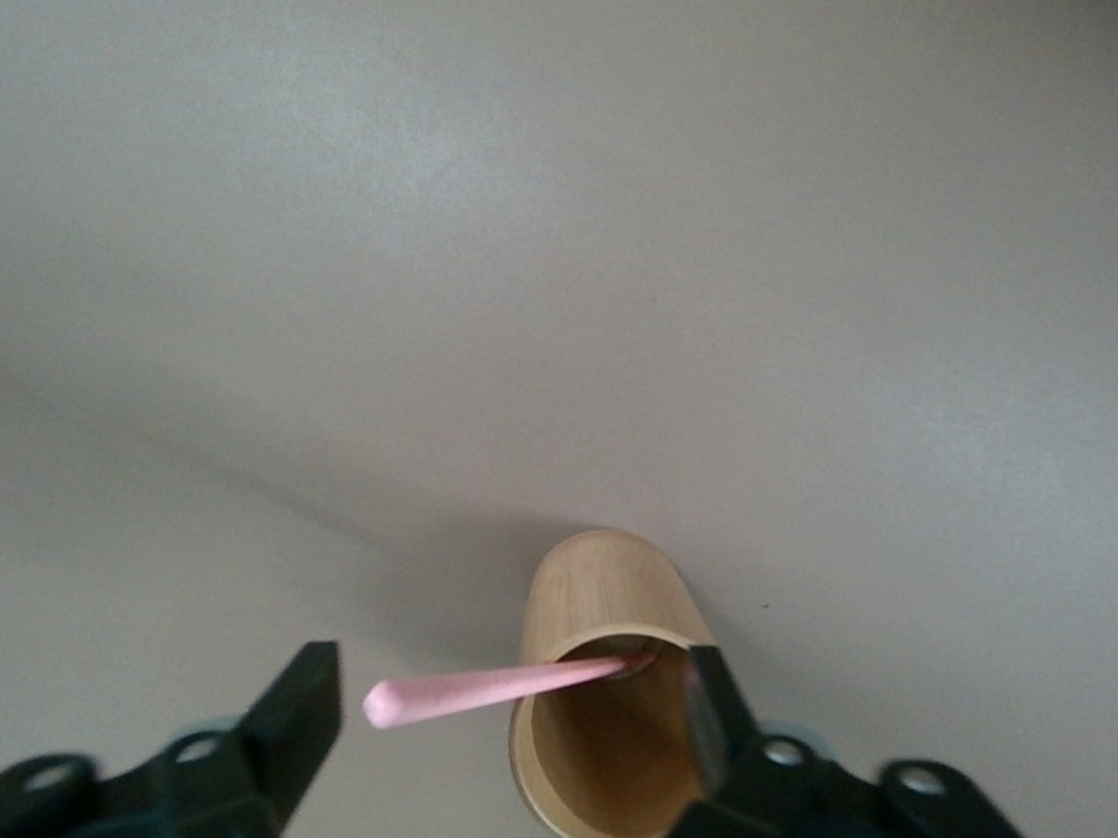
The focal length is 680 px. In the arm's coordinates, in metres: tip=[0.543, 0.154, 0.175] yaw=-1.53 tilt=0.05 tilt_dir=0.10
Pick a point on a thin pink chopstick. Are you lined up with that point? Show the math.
Thin pink chopstick: pixel (409, 699)
Spot straight below the gripper: (539, 517)
Gap right in the picture: about -0.020 m
Gap up in the picture: about 0.006 m, ignoring height (the point only appears below the landing spot because of the viewpoint)
Picture right, in the arm's axes = (cos(yaw), sin(yaw)) = (cos(-1.53), sin(-1.53)) = (0.041, -0.999)
Picture up, in the arm's axes = (-sin(yaw), cos(yaw)) = (0.999, 0.041)
Move = gap right * picture right + gap up * picture up = -0.020 * (0.041, -0.999) + 0.006 * (0.999, 0.041) = (0.005, 0.020) m
New position = tip + move = (0.543, 0.154) + (0.005, 0.020) = (0.548, 0.174) m
Distance to move = sqrt(0.005^2 + 0.020^2) = 0.021 m
Lined up (within 0.02 m)? 0.021 >= 0.02, so no
